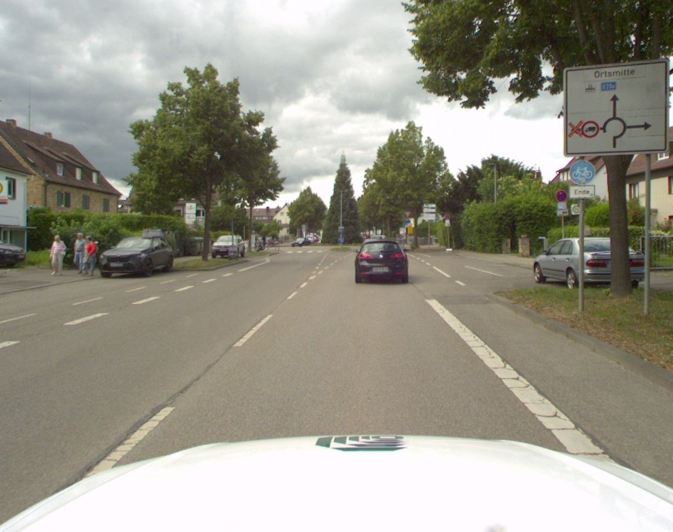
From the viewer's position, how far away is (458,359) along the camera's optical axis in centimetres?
659

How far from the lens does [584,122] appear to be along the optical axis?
29.1 ft

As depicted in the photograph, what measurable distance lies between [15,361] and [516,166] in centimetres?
4381

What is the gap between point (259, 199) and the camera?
4653 centimetres

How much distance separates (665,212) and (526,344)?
38.8 metres

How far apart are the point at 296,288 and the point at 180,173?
16074mm

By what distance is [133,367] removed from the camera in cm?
660

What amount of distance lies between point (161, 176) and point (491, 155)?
95.1 ft

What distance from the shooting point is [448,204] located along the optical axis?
4636cm

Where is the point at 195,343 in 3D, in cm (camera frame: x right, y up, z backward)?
(-201, -109, -789)

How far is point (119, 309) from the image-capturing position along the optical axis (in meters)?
12.2

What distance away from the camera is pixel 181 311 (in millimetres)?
11336

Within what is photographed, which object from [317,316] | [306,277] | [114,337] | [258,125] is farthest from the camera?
[258,125]

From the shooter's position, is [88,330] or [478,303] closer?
[88,330]

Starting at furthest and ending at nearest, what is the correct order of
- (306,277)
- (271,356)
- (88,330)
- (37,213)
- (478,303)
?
(37,213), (306,277), (478,303), (88,330), (271,356)

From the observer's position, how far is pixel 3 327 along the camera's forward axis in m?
9.83

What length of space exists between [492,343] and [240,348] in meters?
3.48

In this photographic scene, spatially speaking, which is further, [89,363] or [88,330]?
[88,330]

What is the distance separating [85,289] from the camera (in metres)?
17.2

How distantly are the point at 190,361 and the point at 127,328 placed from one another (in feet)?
9.84

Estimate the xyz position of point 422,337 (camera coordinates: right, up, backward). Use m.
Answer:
(1.31, -1.04, -8.03)

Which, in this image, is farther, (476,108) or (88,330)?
(476,108)

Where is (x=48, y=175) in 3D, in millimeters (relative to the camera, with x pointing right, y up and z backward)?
(-25872, 8172, -48772)
